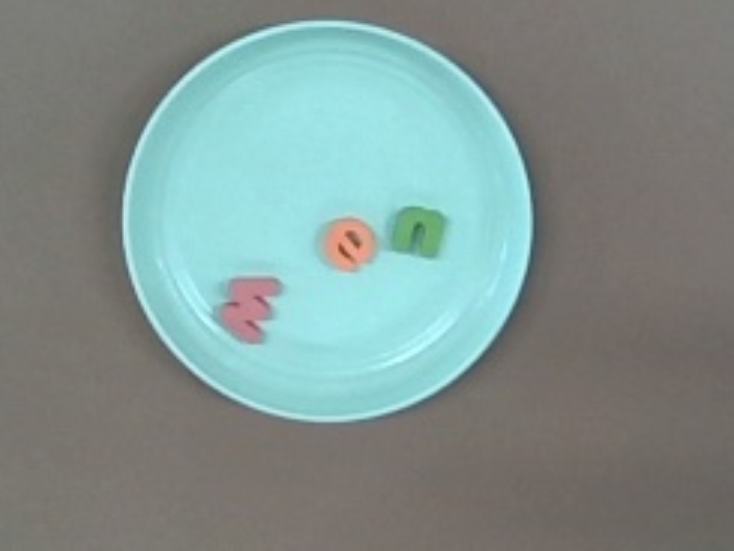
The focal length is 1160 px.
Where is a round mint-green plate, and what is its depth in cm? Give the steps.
Location: (307, 124)
Endpoints: (124, 221), (531, 221)
Apparent size = 531 - 124 = 407 px
Actual size ≈ 19.8 cm
Distance = focal length · actual size / apparent size = 1160 · 19.8 / 407 = 56.4 cm
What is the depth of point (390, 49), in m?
0.550
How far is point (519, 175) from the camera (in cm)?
56.3
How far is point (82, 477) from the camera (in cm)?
61.9
